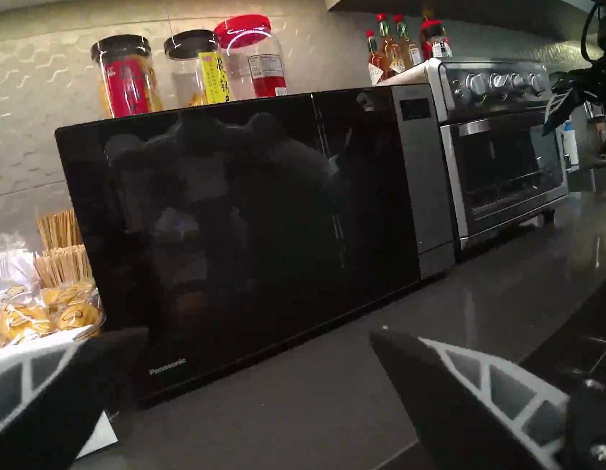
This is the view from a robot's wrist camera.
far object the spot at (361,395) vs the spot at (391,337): spot at (361,395)
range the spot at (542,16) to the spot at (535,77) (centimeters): 84
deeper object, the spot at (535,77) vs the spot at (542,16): spot at (542,16)
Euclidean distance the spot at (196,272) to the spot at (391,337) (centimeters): 30
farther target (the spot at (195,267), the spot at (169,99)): spot at (169,99)
